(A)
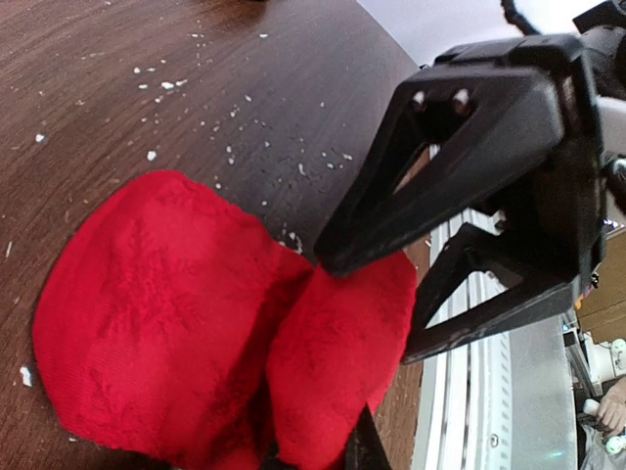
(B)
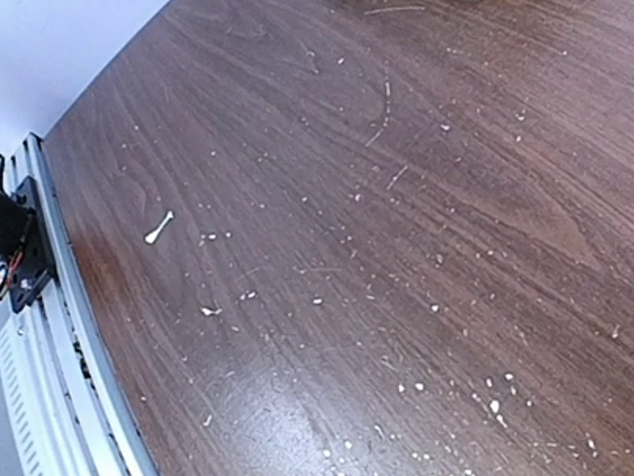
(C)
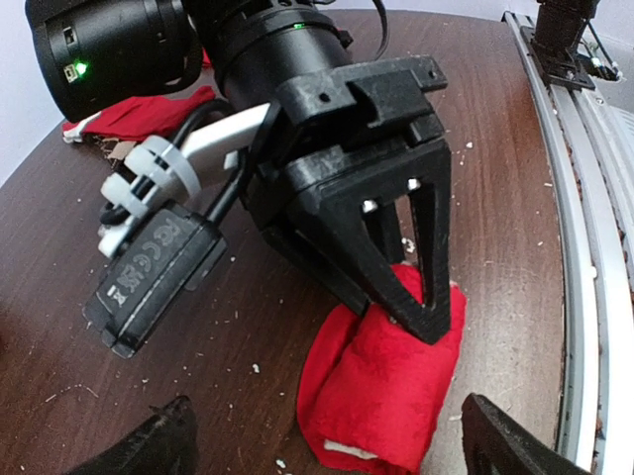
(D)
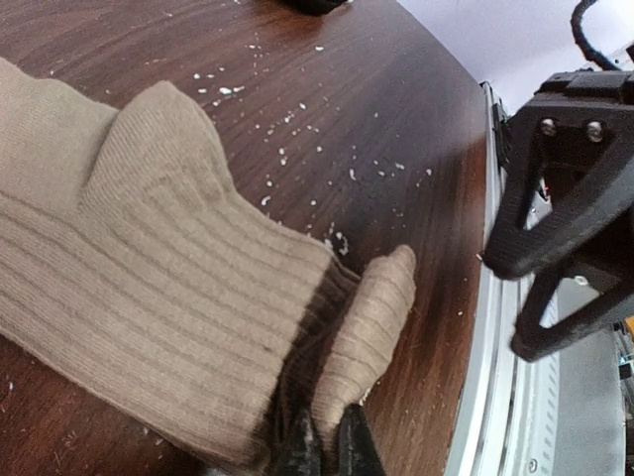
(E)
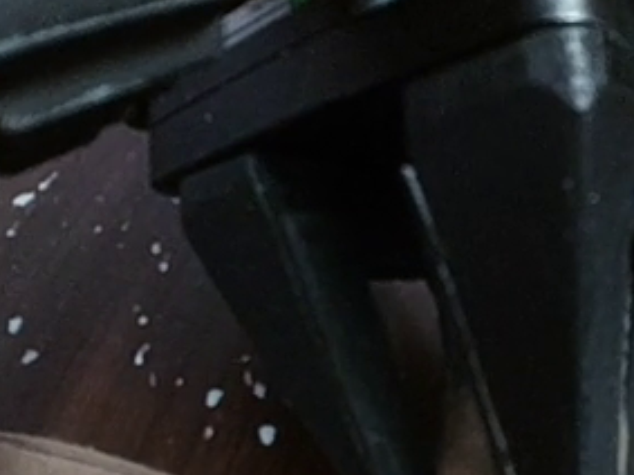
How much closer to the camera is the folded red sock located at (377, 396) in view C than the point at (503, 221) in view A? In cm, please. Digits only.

2.3

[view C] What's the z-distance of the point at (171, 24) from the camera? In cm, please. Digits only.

9.9

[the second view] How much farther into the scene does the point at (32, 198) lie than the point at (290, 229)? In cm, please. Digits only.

21.2

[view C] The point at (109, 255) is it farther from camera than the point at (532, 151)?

no

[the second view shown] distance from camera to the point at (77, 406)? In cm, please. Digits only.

38.2

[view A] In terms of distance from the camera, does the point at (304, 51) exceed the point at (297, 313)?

yes

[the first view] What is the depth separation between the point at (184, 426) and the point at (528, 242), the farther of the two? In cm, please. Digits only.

4.6

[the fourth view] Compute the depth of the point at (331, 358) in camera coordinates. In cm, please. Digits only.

9.2

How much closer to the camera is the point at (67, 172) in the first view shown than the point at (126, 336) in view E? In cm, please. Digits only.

7.1

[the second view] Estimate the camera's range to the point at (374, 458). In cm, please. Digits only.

25.0

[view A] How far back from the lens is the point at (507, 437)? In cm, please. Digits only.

20.2

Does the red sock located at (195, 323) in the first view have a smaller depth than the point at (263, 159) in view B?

yes

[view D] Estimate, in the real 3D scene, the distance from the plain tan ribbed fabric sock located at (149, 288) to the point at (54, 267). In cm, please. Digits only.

2.9

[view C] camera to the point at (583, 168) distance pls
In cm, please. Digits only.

20.8

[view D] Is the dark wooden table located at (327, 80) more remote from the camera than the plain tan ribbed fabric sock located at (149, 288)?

yes

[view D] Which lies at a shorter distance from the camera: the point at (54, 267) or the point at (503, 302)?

point at (54, 267)

